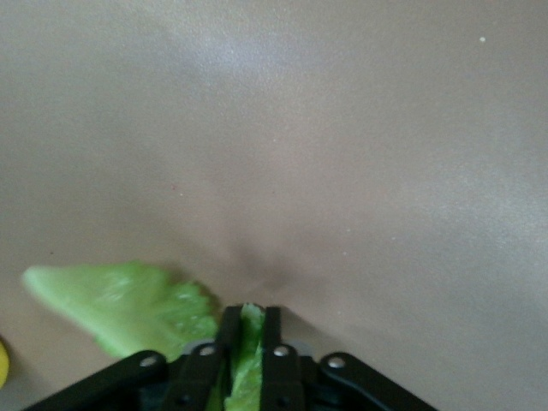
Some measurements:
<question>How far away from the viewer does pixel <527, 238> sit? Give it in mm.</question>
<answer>Approximately 142 mm.</answer>
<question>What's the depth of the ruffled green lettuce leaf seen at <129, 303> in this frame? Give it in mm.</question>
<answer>Approximately 163 mm.</answer>
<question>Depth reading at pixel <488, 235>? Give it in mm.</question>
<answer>Approximately 143 mm.</answer>
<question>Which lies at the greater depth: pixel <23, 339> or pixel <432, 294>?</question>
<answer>Pixel <23, 339>.</answer>
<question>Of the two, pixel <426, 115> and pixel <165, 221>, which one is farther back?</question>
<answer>Pixel <165, 221>.</answer>
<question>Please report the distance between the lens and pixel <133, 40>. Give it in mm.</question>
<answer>Approximately 147 mm.</answer>
